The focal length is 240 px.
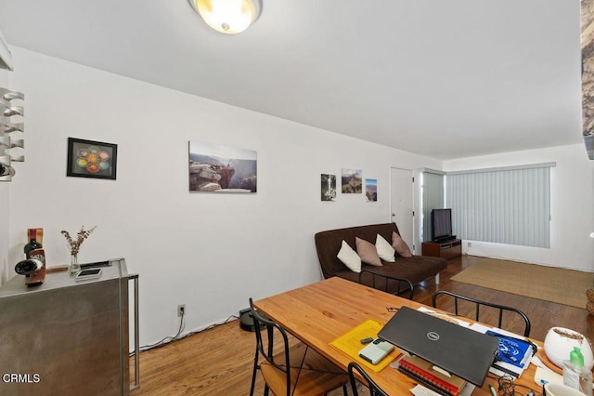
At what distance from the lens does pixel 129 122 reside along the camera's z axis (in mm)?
2088

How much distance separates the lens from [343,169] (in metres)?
3.87

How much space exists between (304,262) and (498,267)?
4.23 meters

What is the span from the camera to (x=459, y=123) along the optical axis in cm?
332

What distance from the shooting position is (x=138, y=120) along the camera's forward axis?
2133mm

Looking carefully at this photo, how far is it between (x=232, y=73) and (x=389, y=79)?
1.34 m

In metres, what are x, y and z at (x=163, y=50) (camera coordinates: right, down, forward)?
(-0.94, -1.04, 1.72)

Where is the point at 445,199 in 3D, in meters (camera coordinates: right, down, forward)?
(3.88, 0.04, 6.34)

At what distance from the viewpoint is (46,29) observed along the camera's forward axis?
1511 mm

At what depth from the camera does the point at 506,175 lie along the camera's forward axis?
538 centimetres

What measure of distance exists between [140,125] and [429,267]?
3.97m

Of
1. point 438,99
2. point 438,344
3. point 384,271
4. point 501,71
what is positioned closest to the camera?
point 438,344

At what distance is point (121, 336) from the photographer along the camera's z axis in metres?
1.41

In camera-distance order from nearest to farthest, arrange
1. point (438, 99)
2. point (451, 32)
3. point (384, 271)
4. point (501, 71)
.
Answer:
point (451, 32), point (501, 71), point (438, 99), point (384, 271)

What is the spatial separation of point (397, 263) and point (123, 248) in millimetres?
3431

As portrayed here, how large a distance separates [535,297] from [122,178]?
518 centimetres

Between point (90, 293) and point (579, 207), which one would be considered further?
point (579, 207)

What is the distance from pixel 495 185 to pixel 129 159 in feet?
22.5

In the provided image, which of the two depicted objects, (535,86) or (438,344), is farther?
(535,86)

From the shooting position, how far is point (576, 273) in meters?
4.41

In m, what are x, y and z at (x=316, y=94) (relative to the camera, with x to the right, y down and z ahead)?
(0.20, -1.02, 2.41)

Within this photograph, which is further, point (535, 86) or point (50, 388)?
point (535, 86)

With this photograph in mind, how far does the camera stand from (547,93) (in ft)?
7.88
